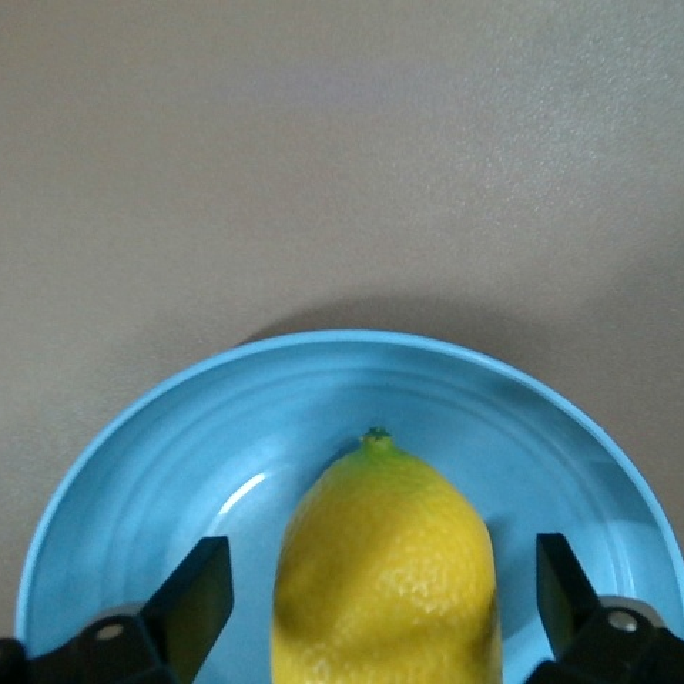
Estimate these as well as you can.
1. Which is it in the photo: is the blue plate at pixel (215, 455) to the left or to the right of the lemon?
left
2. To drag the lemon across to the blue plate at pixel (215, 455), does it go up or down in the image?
up
